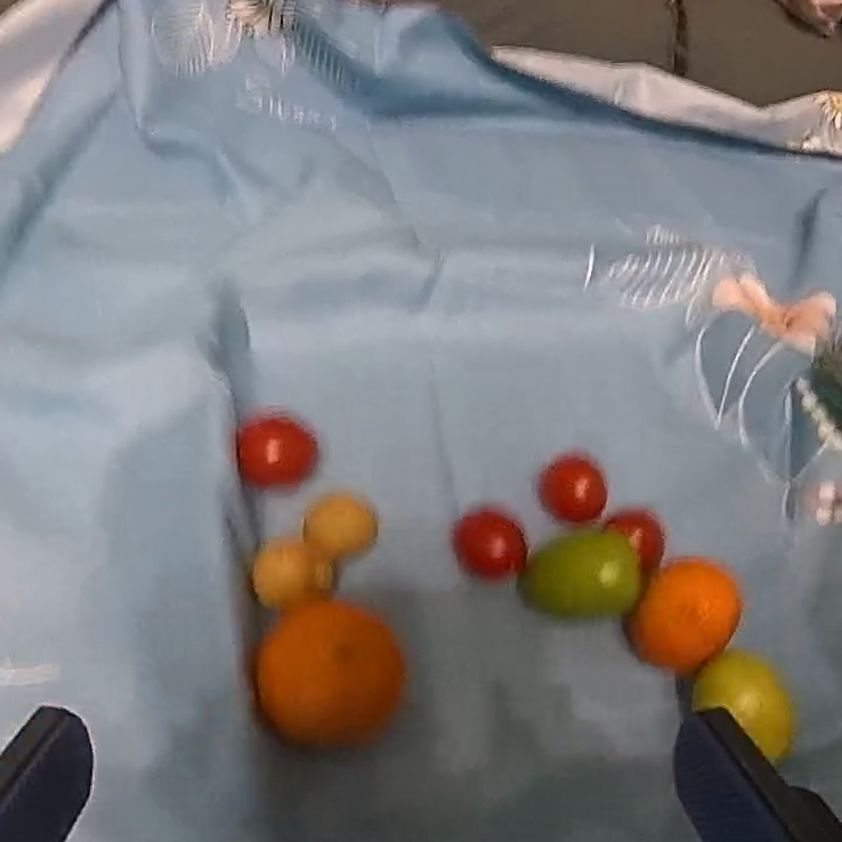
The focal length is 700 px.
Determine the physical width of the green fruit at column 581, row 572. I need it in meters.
About 0.042 m
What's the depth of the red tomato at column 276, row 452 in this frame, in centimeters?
About 25.6 cm
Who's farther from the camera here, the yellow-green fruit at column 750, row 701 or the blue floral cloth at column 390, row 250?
The blue floral cloth
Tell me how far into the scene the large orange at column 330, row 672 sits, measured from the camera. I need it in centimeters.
About 19.0 cm
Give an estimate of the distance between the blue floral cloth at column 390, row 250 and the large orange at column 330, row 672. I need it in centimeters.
About 22.2 cm
